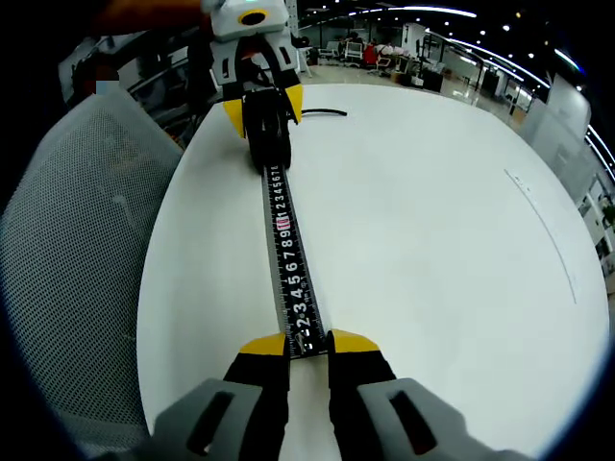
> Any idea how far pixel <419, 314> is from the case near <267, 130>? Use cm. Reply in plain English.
The distance from pixel <419, 314> to the case near <267, 130> is 21.5 cm.
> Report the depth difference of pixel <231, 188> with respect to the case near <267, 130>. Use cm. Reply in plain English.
In this image, pixel <231, 188> is behind the case near <267, 130> by roughly 3.3 cm.
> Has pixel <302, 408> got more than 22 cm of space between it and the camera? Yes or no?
No
